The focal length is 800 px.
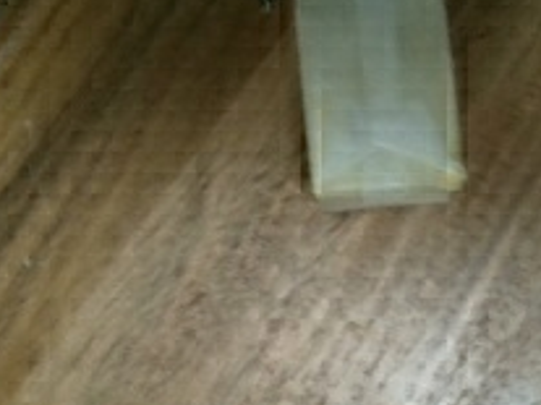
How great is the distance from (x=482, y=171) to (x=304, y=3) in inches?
2.33

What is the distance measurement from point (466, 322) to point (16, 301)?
10.9 centimetres

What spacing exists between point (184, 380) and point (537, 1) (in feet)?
0.418

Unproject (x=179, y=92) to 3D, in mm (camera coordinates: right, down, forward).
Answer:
(-23, -28, 204)

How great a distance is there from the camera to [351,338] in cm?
19.4

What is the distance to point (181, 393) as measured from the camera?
0.198 metres

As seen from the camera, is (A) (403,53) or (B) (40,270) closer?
(A) (403,53)

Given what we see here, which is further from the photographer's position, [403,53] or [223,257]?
[223,257]

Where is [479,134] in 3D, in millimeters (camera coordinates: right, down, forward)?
(51, -17, 195)

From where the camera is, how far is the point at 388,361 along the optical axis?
193 mm

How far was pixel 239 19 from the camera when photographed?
20.4 centimetres

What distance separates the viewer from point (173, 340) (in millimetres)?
199

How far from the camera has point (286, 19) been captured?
20.2 cm

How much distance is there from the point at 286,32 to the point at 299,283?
0.063 metres

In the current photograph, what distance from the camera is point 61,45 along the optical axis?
0.684 feet

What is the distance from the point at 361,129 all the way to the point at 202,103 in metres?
0.047

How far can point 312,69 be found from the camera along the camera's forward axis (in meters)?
0.179

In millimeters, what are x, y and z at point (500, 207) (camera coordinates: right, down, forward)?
(56, 1, 193)

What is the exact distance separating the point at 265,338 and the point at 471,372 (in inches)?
1.96

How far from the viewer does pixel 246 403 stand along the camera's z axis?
0.642ft
